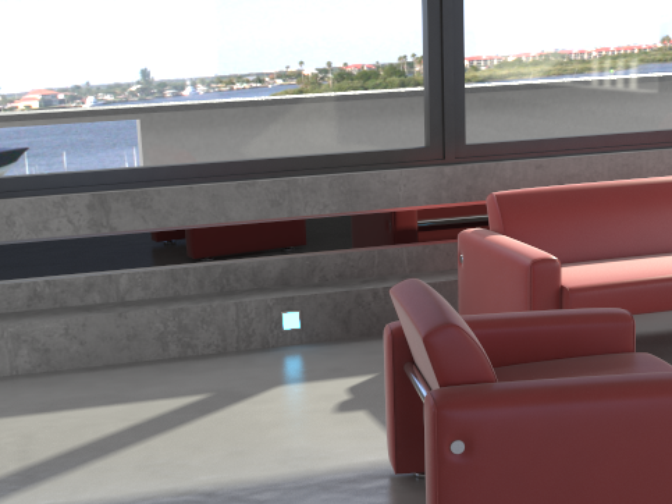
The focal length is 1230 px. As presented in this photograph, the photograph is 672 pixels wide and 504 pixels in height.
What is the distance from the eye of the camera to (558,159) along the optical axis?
807 centimetres

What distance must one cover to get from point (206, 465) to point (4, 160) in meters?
2.73

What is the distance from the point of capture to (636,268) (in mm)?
6731

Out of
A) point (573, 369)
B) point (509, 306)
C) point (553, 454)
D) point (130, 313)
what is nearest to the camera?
point (553, 454)

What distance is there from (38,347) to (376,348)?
6.44 ft

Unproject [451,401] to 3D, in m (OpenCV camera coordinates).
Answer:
(0.38, 0.50, 4.07)

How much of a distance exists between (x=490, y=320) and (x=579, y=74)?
11.6 ft

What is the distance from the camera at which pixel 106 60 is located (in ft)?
24.0

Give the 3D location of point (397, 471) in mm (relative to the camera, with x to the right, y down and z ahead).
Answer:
(256, 917, 5127)

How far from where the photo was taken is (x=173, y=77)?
7.45 meters

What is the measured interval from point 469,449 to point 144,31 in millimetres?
4126

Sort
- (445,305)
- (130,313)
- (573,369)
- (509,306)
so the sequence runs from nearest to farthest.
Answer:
(445,305) < (573,369) < (509,306) < (130,313)

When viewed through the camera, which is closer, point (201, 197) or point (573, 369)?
point (573, 369)

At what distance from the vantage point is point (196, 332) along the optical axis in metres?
7.26

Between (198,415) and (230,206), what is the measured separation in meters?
1.76

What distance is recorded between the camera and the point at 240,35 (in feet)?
24.7

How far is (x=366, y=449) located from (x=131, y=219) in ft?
8.21

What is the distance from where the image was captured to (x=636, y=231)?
732 cm

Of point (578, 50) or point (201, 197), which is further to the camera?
point (578, 50)

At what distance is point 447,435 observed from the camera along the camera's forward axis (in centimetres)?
407

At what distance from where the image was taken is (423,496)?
16.4 ft

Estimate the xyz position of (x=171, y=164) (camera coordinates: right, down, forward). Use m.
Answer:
(-1.00, -0.53, 7.52)

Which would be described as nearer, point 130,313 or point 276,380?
point 276,380
